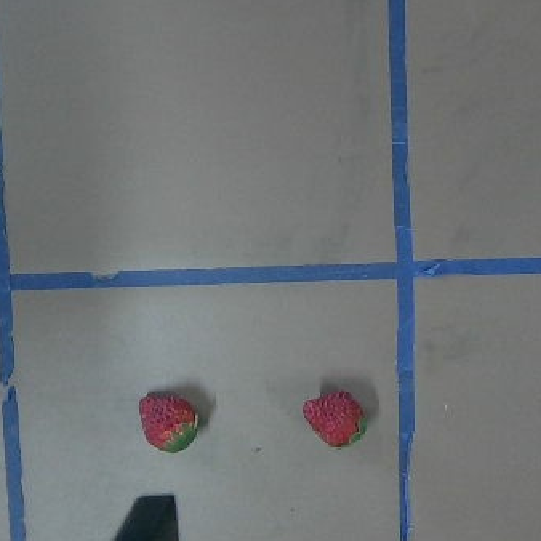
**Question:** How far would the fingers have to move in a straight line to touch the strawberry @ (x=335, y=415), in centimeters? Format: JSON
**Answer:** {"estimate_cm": 27}

